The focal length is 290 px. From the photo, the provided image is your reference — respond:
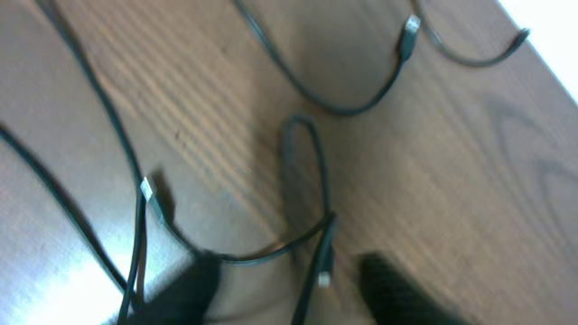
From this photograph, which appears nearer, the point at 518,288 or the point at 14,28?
the point at 14,28

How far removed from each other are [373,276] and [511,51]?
0.360 metres

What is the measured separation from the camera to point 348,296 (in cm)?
24.8

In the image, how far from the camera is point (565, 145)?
1.098 ft

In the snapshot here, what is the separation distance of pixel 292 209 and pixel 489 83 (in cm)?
25.3

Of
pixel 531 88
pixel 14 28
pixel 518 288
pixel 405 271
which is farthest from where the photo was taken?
pixel 531 88

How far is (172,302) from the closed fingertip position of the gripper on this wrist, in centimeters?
4.1

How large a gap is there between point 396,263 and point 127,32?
0.289 meters

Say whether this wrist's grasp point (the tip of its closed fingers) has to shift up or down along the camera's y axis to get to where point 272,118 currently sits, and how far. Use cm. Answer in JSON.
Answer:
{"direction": "up", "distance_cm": 7.0}

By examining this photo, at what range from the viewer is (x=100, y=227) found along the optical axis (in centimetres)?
20.2

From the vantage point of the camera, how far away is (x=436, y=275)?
0.274m

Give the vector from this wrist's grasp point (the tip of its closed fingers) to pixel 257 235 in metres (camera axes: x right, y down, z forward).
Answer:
(-0.025, 0.023, 0.136)

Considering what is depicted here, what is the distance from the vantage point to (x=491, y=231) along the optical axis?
0.296 meters

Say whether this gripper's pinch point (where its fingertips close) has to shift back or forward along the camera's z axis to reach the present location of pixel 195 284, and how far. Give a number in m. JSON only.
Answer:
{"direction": "back", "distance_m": 0.024}

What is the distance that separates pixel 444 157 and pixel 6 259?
354mm

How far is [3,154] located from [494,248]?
0.419m

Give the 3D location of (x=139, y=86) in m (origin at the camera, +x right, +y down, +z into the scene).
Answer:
(-0.112, -0.057, 0.216)

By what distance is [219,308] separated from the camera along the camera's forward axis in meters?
0.219

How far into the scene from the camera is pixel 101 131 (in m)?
0.207

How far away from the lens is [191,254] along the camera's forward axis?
216 millimetres

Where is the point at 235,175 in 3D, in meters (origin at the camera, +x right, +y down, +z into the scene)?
(-0.044, 0.010, 0.230)

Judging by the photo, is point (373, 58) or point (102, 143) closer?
point (102, 143)

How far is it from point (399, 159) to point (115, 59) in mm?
248

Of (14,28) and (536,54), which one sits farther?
(536,54)

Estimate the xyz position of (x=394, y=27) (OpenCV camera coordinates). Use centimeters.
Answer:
(9.9, -13.1, 28.2)

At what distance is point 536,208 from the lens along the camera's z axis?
31.5 centimetres

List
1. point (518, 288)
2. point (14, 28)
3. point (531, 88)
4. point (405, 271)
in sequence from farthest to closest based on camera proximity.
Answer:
point (531, 88) → point (518, 288) → point (405, 271) → point (14, 28)
